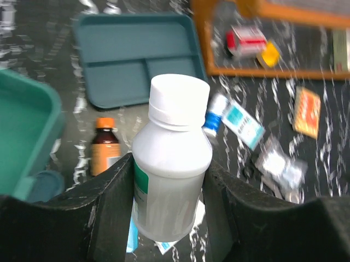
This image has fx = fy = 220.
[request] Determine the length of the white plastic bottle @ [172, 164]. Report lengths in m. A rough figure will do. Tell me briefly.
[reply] At its longest, the white plastic bottle @ [172, 164] measures roughly 0.10 meters.
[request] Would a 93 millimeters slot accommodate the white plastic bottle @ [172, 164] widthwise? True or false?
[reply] True.
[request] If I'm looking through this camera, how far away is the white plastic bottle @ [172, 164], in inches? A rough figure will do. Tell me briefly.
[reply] In camera coordinates, the white plastic bottle @ [172, 164] has a depth of 4 inches.
